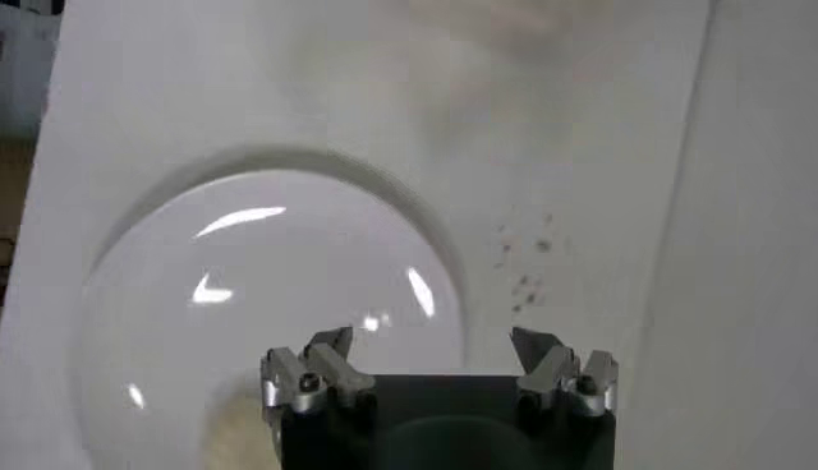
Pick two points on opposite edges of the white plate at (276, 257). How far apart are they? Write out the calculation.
True size ≈ 30.4 cm
Edge pixels: (73, 376), (424, 239)
Size in pixels = √((424 − 73)² + (376 − 239)²) = 377 px
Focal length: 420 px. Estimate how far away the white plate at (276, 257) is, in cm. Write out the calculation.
Distance from the camera = focal length × true size / size in pixels = 420 × 30.4 / 377 = 33.9 cm
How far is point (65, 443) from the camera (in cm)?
34.2
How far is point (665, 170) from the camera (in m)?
0.475
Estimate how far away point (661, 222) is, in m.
0.478
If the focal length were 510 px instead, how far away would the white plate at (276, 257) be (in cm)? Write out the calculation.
Distance from the camera = focal length × true size / size in pixels = 510 × 30.4 / 377 = 41.1 cm
